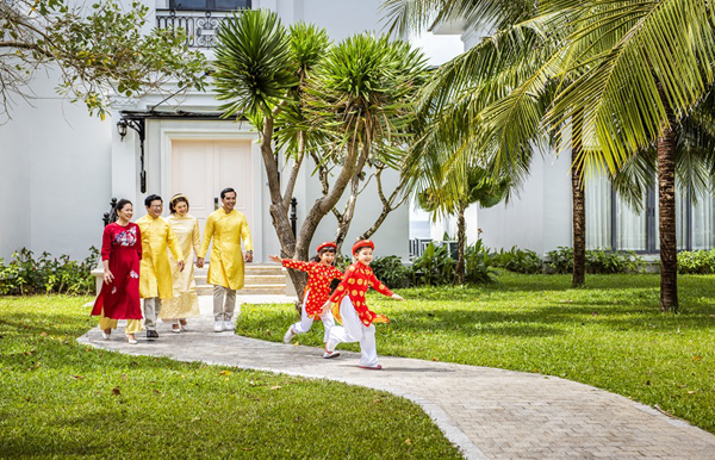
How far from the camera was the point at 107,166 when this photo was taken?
17.1 m

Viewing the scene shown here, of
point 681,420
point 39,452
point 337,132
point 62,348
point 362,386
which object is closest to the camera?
point 39,452

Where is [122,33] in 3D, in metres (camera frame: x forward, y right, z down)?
(8.88, -2.60, -2.16)

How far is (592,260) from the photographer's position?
826 inches

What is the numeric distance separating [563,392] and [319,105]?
515 centimetres

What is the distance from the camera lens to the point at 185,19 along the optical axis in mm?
16594

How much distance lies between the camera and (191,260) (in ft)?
35.3

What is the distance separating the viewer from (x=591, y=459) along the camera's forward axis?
4.66 m

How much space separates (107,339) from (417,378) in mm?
4383

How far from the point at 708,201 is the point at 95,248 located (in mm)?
16329

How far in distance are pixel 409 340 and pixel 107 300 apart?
3.57 meters

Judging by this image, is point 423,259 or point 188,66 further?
point 423,259

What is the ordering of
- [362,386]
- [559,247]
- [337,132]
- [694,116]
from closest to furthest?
1. [362,386]
2. [337,132]
3. [694,116]
4. [559,247]

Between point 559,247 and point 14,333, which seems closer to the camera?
point 14,333

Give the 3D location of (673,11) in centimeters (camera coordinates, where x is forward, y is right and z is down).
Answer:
(527, 207, -143)

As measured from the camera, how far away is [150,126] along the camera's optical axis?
649 inches

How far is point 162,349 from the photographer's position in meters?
8.97

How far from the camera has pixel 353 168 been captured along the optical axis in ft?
36.2

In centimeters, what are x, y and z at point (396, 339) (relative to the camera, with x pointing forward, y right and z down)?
(952, 46, 129)

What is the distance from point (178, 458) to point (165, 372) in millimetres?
2674

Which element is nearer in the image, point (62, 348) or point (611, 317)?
point (62, 348)

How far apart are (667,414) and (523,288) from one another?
10.7 metres

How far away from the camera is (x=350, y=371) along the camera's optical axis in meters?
7.60
